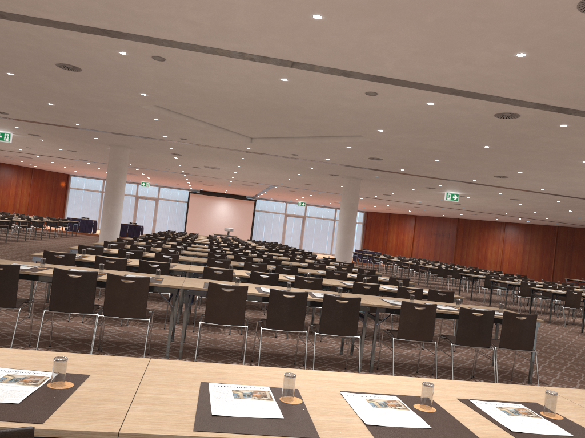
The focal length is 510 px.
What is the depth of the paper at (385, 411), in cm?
226.0
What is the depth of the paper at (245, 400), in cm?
217.5
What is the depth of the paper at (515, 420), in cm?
237.2
